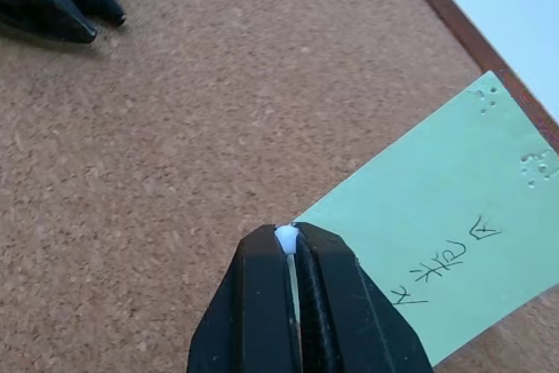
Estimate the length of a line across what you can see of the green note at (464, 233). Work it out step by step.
Real size ≈ 5.2 cm
Edges: (395, 143), (520, 305)
Size in the image = √((520 - 395)² + (305 - 143)²) = 205 px
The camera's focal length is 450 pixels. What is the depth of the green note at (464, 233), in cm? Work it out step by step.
Depth = focal length × real size / size in the image = 450 × 5.2 / 205 = 11.4 cm
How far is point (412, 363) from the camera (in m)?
0.063
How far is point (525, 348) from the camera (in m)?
0.164
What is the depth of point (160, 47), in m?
0.186
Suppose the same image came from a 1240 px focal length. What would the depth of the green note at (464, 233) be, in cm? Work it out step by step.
Depth = focal length × real size / size in the image = 1240 × 5.2 / 205 = 31.5 cm
